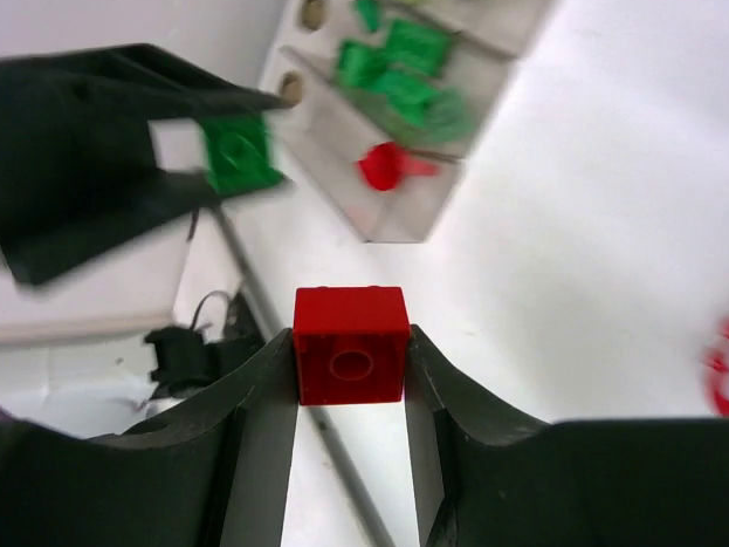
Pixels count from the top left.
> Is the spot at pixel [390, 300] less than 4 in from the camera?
No
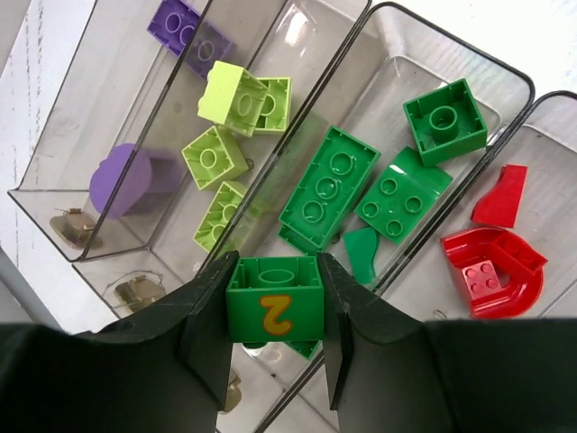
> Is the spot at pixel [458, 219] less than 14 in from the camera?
Yes
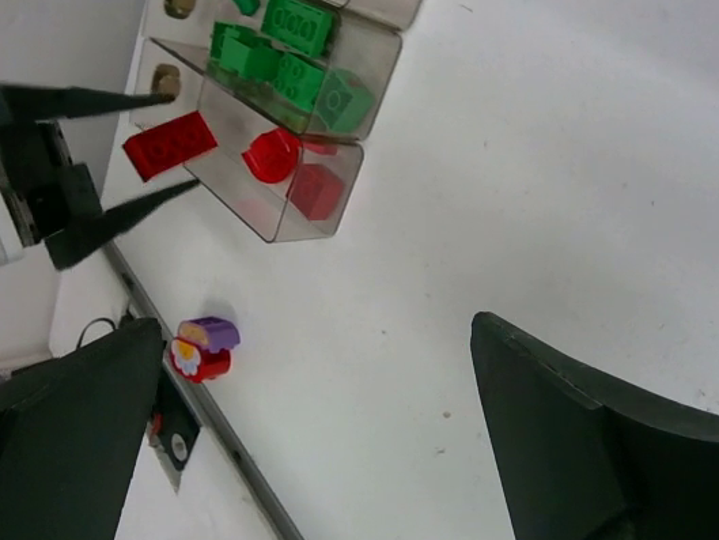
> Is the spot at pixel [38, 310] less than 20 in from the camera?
No
